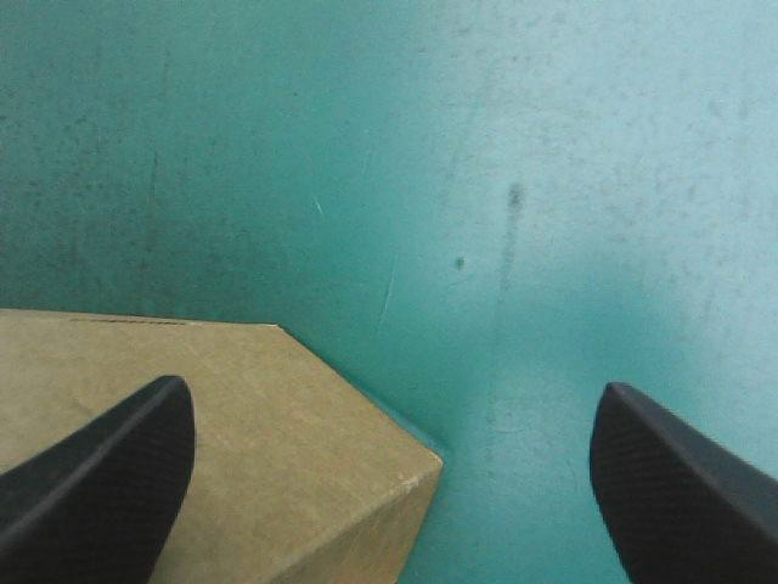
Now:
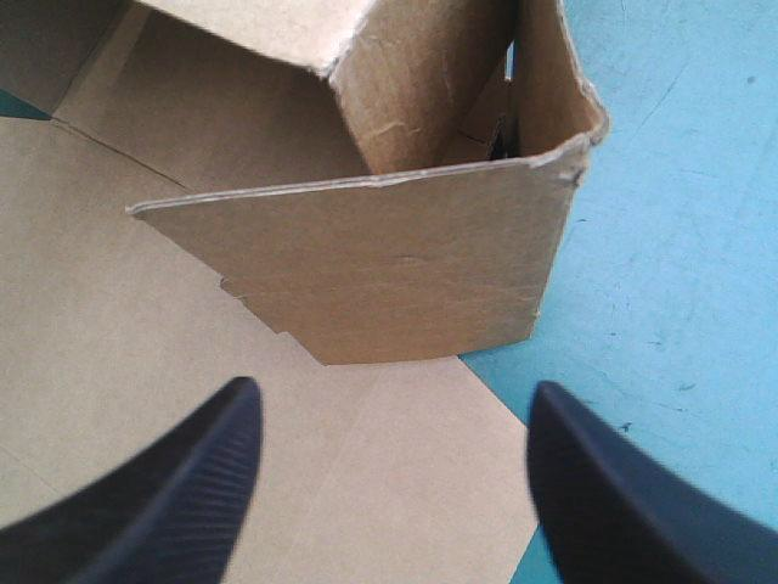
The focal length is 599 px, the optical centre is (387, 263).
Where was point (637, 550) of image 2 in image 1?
on the gripper
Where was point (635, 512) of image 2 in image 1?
on the gripper
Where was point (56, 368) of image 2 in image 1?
out of view
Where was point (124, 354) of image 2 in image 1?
out of view
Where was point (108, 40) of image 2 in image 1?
out of view
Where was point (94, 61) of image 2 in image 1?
out of view
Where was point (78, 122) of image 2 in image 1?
out of view
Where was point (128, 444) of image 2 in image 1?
out of view
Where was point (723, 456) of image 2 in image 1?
out of view
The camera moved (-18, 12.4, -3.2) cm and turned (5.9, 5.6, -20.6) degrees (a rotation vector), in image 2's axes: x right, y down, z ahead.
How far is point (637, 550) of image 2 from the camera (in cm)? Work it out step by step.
Same point in image 1: it moves with the camera, so can't triangulate
Depth by eye ≈ 7.4 cm
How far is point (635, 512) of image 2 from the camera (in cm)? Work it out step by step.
Same point in image 1: it moves with the camera, so can't triangulate
Depth by eye ≈ 7.6 cm
